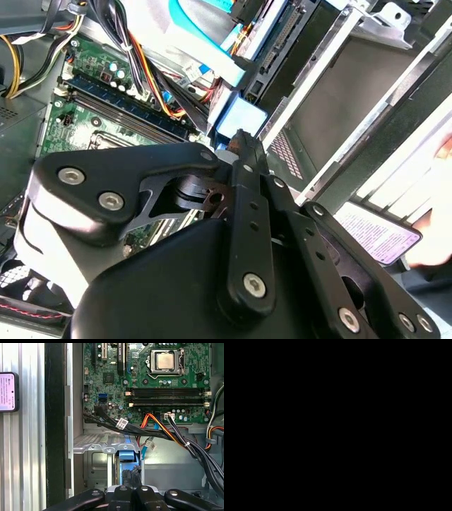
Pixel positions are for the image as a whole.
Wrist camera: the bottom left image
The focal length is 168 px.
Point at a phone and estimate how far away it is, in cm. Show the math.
Position in the image: (0, 391)
Opposite edges: (2, 372), (2, 412)
Size in the image = 412 − 372 = 40 px
True size ≈ 7.9 cm
Distance = focal length × true size / size in the image = 168 × 7.9 / 40 = 33.2 cm
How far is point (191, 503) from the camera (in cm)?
10.0
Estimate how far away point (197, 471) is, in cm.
34.8
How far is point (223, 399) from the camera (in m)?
0.335
